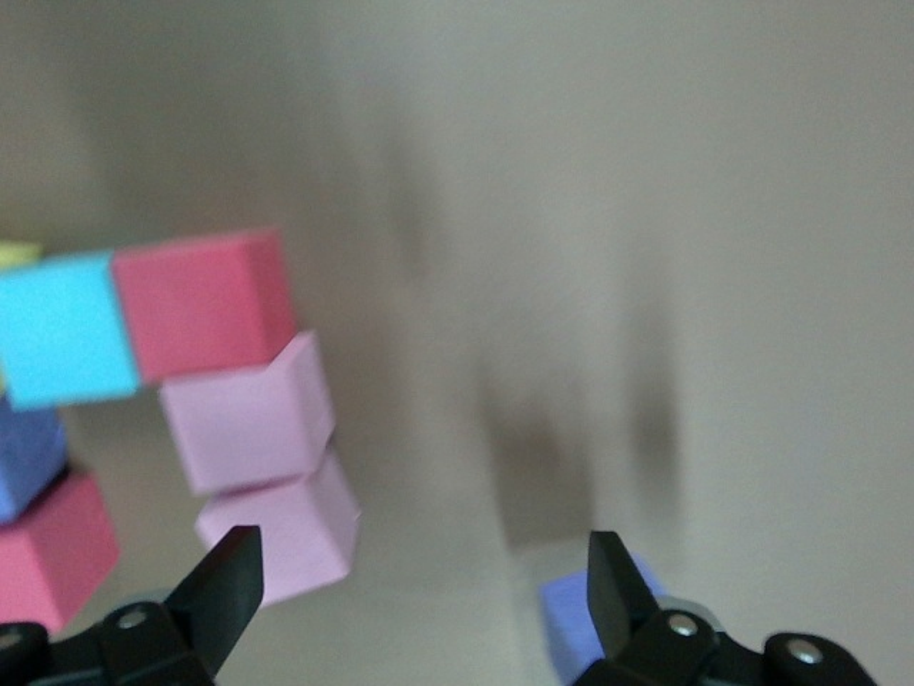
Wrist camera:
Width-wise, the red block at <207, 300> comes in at 3 inches.
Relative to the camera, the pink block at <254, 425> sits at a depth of 11 inches.
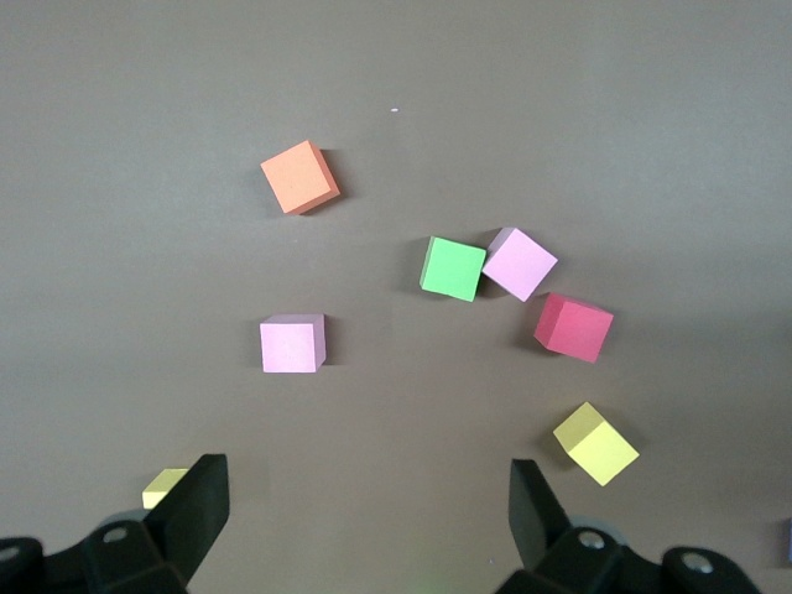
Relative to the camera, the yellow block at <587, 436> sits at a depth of 22 inches.
